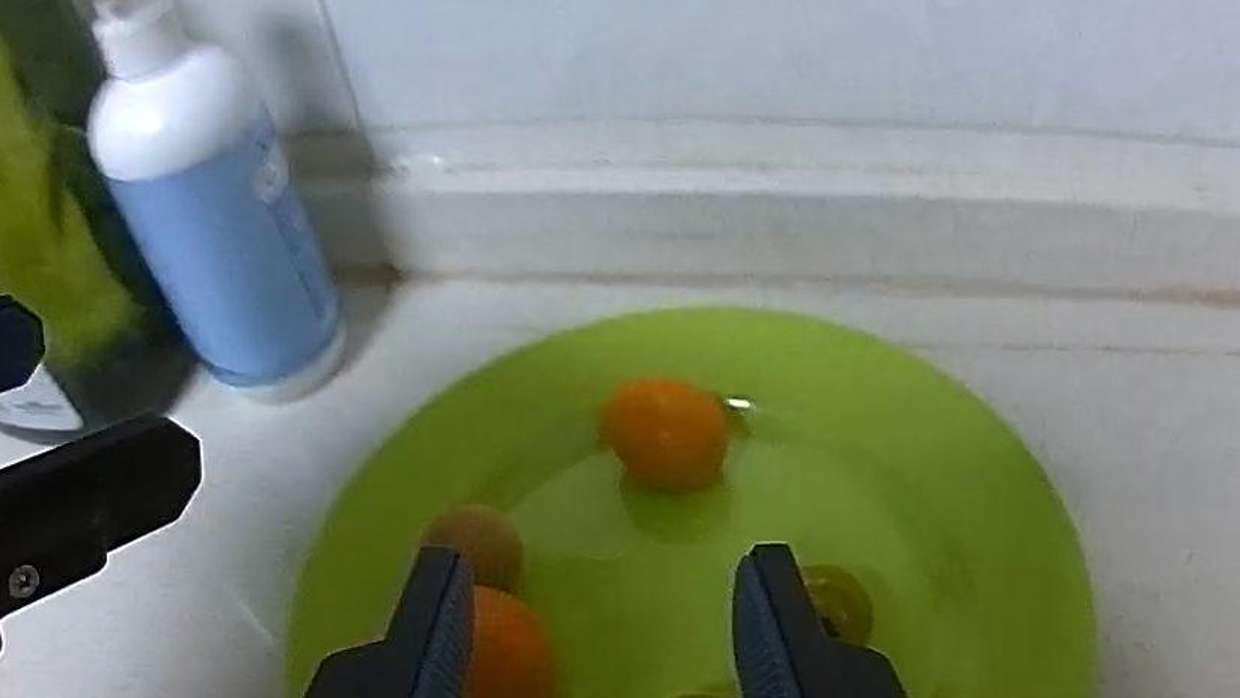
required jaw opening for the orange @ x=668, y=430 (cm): 3.8
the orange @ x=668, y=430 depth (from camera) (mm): 266
